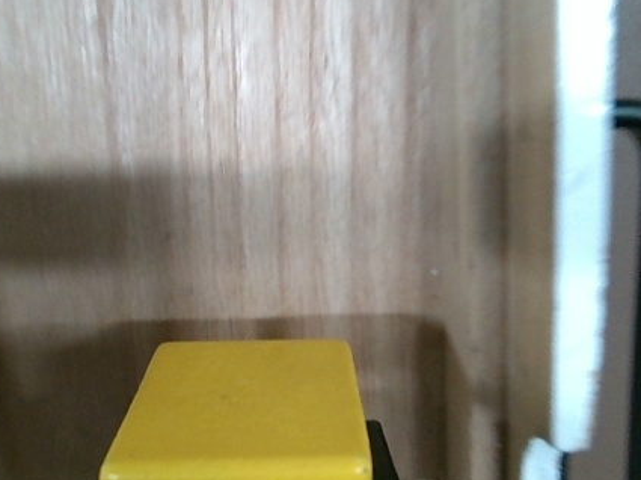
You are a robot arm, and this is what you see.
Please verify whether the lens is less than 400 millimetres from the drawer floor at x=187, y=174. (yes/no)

yes

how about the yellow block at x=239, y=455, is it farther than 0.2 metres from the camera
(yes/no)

no

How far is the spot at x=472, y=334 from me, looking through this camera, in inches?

about 5.7 inches

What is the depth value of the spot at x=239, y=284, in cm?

about 16.9 centimetres

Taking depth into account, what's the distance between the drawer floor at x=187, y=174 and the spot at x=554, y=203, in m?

about 0.098 metres

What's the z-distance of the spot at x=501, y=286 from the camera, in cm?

about 13.5 centimetres

